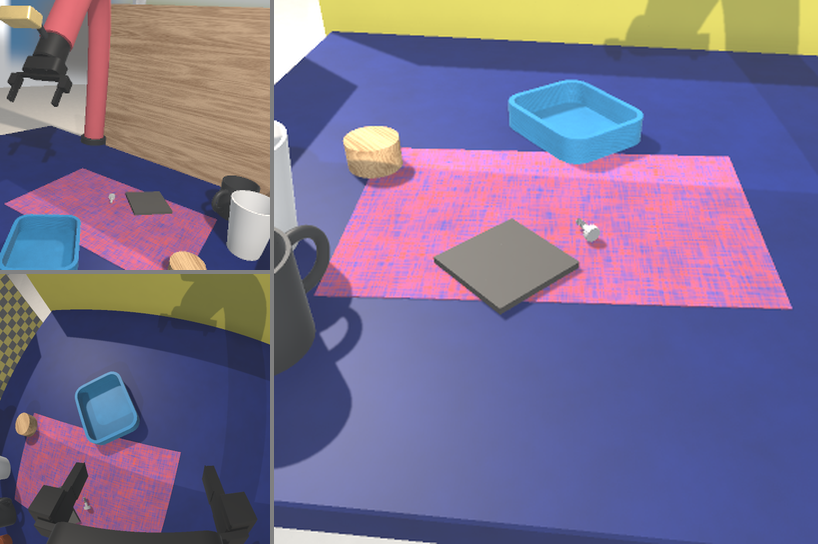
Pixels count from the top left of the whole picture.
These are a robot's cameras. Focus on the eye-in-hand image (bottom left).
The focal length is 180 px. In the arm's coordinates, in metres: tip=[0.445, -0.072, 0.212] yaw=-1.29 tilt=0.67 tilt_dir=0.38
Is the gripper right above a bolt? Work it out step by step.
Bolt: at (86, 504)
Going straight down, the gripper lands at: (160, 467)
Offset right in the image ≈ -0.148 m
Offset up in the image ≈ -0.086 m
Image right, in the arm's axes = (cos(yaw), sin(yaw)) = (cos(-1.29), sin(-1.29)) = (0.277, -0.961)
Image up, in the arm's axes = (-sin(yaw), cos(yaw)) = (0.961, 0.277)
Move = offset right × image right + offset up × image up = -0.148 × (0.277, -0.961) + (-0.086) × (0.961, 0.277) = (-0.124, 0.118) m
Target = tip + move = (0.445, -0.072) + (-0.124, 0.118) = (0.321, 0.046) m
Length of the move = √((-0.124)² + 0.118²) = 0.171 m
Lined up (within 0.02 m)? 0.171 ≥ 0.02, so no
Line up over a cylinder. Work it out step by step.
Cylinder: at (26, 424)
Going straight down, the gripper lands at: (160, 467)
Offset right in the image ≈ -0.319 m
Offset up in the image ≈ 0.072 m
Image right, in the arm's axes = (cos(yaw), sin(yaw)) = (cos(-1.29), sin(-1.29)) = (0.277, -0.961)
Image up, in the arm's axes = (-sin(yaw), cos(yaw)) = (0.961, 0.277)
Move = offset right × image right + offset up × image up = -0.319 × (0.277, -0.961) + 0.072 × (0.961, 0.277) = (-0.019, 0.327) m
Target = tip + move = (0.445, -0.072) + (-0.019, 0.327) = (0.426, 0.255) m
Length of the move = √((-0.019)² + 0.327²) = 0.328 m
Lined up already (within 0.02 m)? 0.328 ≥ 0.02, so no
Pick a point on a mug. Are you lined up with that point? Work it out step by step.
Mug: at (0, 511)
Going straight down, the gripper lands at: (160, 467)
Offset right in the image ≈ -0.381 m
Offset up in the image ≈ -0.156 m
Image right, in the arm's axes = (cos(yaw), sin(yaw)) = (cos(-1.29), sin(-1.29)) = (0.277, -0.961)
Image up, in the arm's axes = (-sin(yaw), cos(yaw)) = (0.961, 0.277)
Move = offset right × image right + offset up × image up = -0.381 × (0.277, -0.961) + (-0.156) × (0.961, 0.277) = (-0.255, 0.323) m
Target = tip + move = (0.445, -0.072) + (-0.255, 0.323) = (0.190, 0.251) m
Length of the move = √((-0.255)² + 0.323²) = 0.412 m
Lined up (within 0.02 m)? 0.412 ≥ 0.02, so no
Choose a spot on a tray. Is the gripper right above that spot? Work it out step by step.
Tray: at (105, 409)
Going straight down, the gripper lands at: (160, 467)
Offset right in the image ≈ -0.117 m
Offset up in the image ≈ 0.118 m
Image right, in the arm's axes = (cos(yaw), sin(yaw)) = (cos(-1.29), sin(-1.29)) = (0.277, -0.961)
Image up, in the arm's axes = (-sin(yaw), cos(yaw)) = (0.961, 0.277)
Move = offset right × image right + offset up × image up = -0.117 × (0.277, -0.961) + 0.118 × (0.961, 0.277) = (0.081, 0.145) m
Target = tip + move = (0.445, -0.072) + (0.081, 0.145) = (0.526, 0.073) m
Length of the move = √(0.081² + 0.145²) = 0.166 m
Lined up (within 0.02 m)? 0.166 ≥ 0.02, so no
